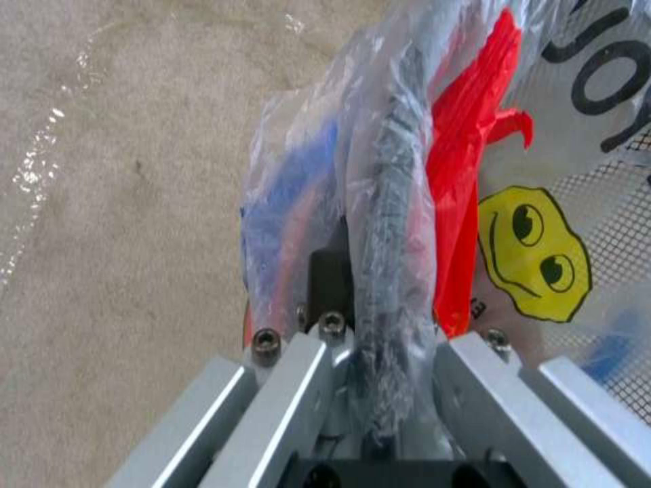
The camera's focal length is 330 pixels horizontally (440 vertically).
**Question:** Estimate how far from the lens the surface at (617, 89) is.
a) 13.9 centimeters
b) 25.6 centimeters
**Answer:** a

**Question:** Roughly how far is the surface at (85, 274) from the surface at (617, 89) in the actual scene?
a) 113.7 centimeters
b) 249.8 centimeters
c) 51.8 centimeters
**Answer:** c

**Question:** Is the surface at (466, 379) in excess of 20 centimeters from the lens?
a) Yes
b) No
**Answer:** b

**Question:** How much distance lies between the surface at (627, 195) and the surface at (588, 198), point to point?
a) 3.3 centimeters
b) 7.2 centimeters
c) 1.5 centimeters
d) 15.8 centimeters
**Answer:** c

